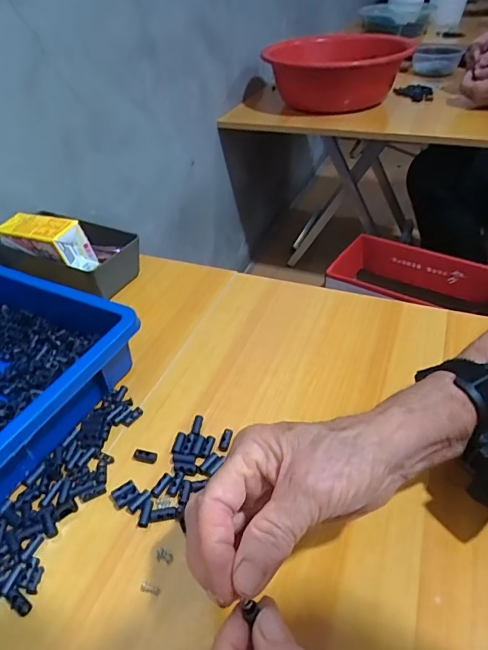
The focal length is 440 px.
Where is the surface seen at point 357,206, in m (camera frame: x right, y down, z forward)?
(0.332, -0.346, 1.275)

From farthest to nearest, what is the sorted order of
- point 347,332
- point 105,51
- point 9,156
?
point 105,51 → point 9,156 → point 347,332

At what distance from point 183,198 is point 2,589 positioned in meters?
0.81

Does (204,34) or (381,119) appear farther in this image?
(381,119)

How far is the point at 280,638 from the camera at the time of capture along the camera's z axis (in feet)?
0.67

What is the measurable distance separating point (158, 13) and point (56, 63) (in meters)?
0.26

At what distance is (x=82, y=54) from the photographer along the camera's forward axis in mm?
614

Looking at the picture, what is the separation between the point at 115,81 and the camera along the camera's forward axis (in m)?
0.68

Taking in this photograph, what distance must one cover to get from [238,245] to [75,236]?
0.80 m

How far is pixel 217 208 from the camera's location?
112.5 centimetres

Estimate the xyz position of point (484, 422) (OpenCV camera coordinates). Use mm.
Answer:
(157, 64, 285)

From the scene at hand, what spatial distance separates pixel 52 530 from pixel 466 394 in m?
0.30

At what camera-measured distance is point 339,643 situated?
10.16 inches

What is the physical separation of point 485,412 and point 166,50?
784 mm

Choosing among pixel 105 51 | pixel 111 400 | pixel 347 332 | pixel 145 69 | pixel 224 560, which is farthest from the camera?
pixel 145 69

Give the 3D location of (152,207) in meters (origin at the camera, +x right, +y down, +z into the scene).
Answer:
(-0.178, -0.228, 0.851)

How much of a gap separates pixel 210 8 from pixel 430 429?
3.144 ft

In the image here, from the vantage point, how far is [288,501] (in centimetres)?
22.2

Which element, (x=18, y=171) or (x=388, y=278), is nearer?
(x=18, y=171)

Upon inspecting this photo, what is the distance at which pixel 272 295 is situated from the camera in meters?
0.51

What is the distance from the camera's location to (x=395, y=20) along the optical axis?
1.55 meters

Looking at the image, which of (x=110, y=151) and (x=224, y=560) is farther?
(x=110, y=151)

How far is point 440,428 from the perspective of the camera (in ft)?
0.88
